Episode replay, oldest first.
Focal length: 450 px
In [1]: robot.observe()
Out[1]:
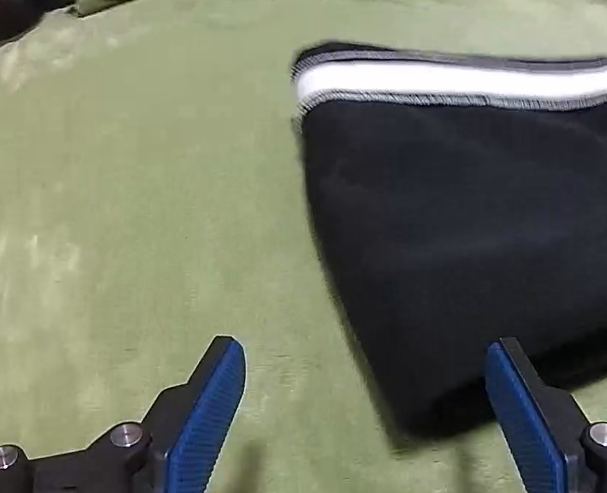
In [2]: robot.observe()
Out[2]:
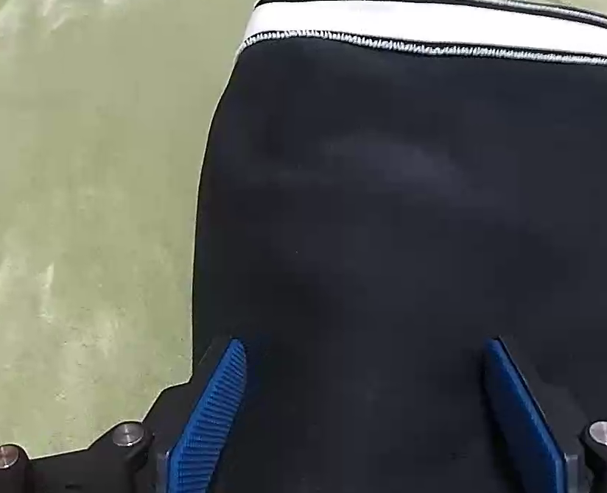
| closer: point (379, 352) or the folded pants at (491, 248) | point (379, 352) |
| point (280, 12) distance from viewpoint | 23 cm |
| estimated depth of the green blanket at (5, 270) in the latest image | 18 cm |
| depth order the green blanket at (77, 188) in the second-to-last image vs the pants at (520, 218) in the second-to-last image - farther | the green blanket |
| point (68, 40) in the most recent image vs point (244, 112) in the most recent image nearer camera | point (244, 112) in the most recent image |
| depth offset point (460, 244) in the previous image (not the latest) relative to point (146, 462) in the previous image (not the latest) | 9 cm |
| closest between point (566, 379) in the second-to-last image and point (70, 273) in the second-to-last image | point (566, 379) in the second-to-last image |
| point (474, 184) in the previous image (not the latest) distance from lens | 20 cm |
